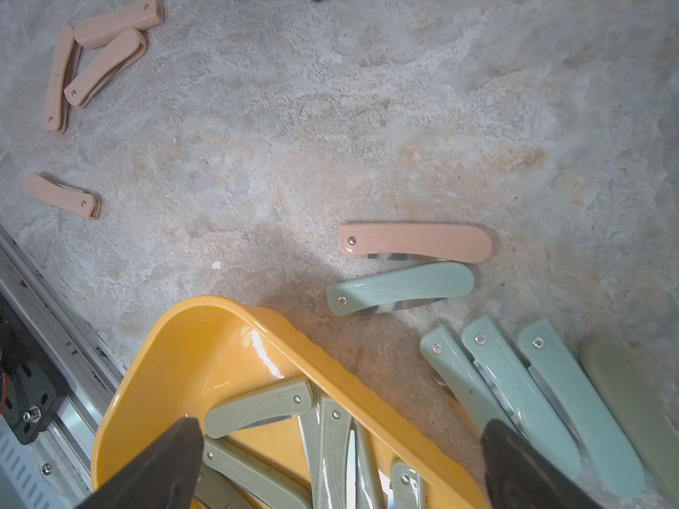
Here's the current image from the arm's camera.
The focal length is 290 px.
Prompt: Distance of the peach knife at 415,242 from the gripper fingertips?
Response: 13.0cm.

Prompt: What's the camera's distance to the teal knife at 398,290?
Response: 19.7cm.

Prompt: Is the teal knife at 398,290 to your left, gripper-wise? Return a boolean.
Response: False

